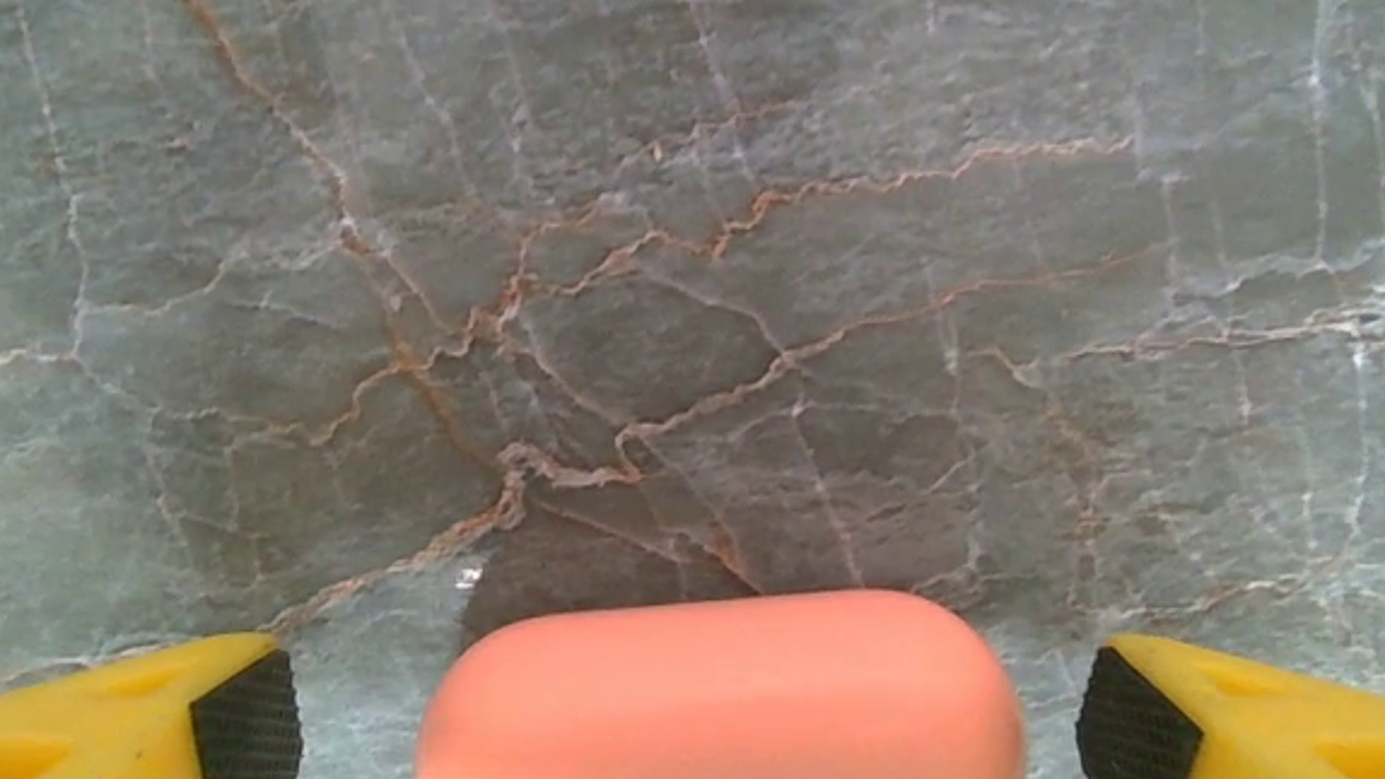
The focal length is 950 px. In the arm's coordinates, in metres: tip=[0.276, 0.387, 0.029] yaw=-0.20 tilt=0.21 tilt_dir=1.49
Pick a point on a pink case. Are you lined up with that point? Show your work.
Pink case: at (722, 705)
Spot straight below the gripper: (689, 677)
Gap right in the image ~ 0.004 m
Gap up in the image ~ 0.002 m
Image right, in the arm's axes = (cos(yaw), sin(yaw)) = (cos(-0.20), sin(-0.20)) = (0.980, -0.199)
Image up, in the arm's axes = (-sin(yaw), cos(yaw)) = (0.199, 0.980)
Move = gap right * image right + gap up * image up = 0.004 * (0.980, -0.199) + 0.002 * (0.199, 0.980) = (0.004, 0.001) m
Goal = tip + move = (0.276, 0.387) + (0.004, 0.001) = (0.280, 0.388) m
Length of the move = sqrt(0.004**2 + 0.001**2) = 0.004 m
Lined up (within 0.02 m)? 0.004 < 0.02, so yes
